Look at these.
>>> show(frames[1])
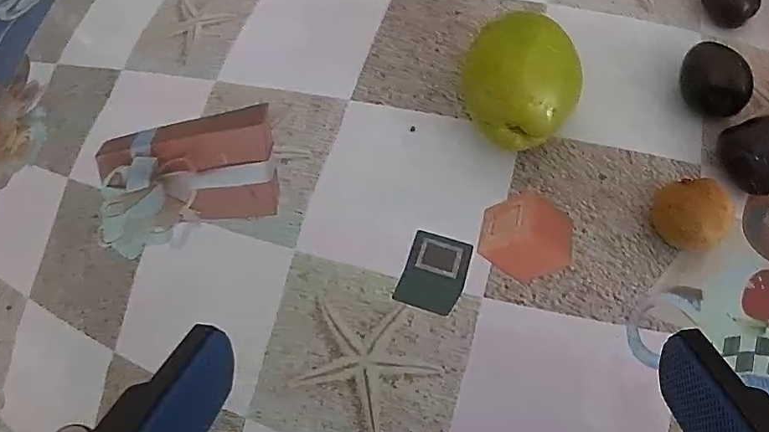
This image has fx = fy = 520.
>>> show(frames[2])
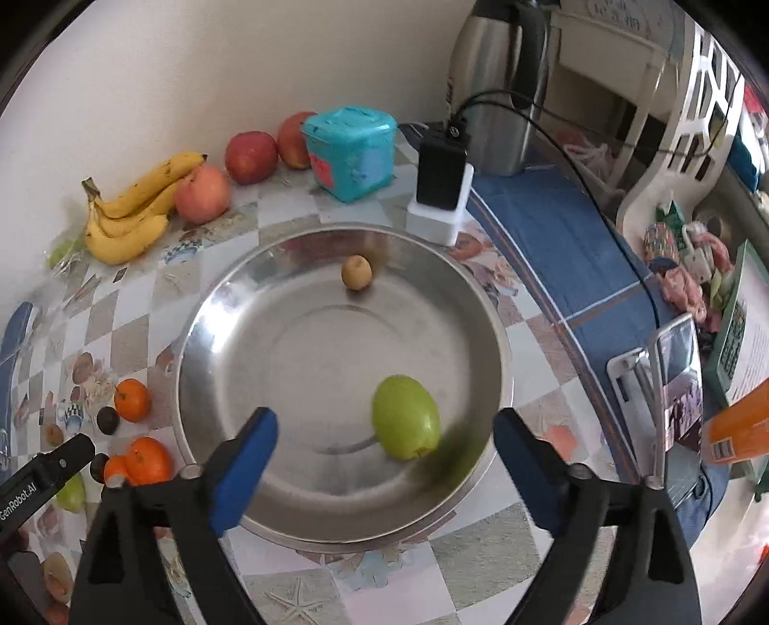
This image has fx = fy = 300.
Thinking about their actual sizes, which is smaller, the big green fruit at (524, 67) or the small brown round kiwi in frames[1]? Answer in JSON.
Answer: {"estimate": "small brown round kiwi"}
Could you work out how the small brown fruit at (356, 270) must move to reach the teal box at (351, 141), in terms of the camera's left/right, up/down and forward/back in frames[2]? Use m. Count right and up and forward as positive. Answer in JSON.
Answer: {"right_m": -0.009, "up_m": 0.126, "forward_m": 0.006}
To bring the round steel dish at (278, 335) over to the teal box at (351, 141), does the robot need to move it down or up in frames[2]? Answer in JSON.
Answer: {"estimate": "up"}
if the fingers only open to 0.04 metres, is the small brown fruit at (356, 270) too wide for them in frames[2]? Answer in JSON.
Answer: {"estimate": false}
